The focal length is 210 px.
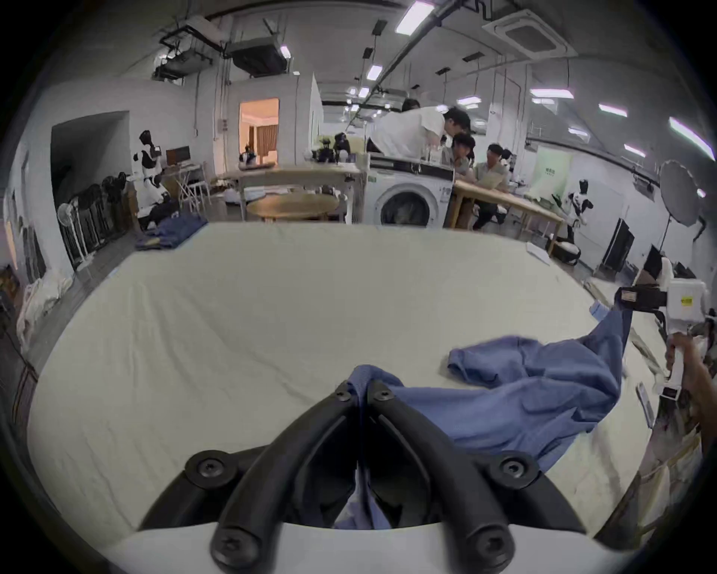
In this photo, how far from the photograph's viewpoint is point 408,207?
1321 millimetres

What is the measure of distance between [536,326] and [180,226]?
1.208 m

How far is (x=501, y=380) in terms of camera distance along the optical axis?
0.846 feet

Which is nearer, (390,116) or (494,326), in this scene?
(494,326)

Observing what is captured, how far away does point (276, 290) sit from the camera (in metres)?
0.432

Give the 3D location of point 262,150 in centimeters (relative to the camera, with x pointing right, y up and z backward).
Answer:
(-263.8, 376.5, -466.2)

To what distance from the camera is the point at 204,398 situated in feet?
0.719

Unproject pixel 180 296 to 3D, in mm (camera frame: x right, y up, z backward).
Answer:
(-400, -20, -369)

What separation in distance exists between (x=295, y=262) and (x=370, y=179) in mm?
866

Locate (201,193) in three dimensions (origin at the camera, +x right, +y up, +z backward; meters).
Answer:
(-2.852, 1.717, -2.937)

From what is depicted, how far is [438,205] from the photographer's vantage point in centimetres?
129.6

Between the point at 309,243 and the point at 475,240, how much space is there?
2.304 feet

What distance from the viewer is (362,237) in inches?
28.24

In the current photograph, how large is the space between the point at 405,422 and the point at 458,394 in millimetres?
207

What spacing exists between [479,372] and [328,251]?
0.486 metres

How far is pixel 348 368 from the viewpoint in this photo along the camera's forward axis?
302 mm

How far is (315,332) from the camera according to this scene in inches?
13.80

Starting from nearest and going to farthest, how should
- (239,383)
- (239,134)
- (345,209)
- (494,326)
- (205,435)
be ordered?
(205,435) → (239,383) → (494,326) → (345,209) → (239,134)

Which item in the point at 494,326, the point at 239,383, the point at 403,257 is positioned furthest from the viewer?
the point at 403,257

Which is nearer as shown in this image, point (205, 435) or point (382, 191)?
point (205, 435)

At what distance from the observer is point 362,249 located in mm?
634

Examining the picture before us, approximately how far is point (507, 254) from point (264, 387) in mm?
956

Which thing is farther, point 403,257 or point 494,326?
point 403,257
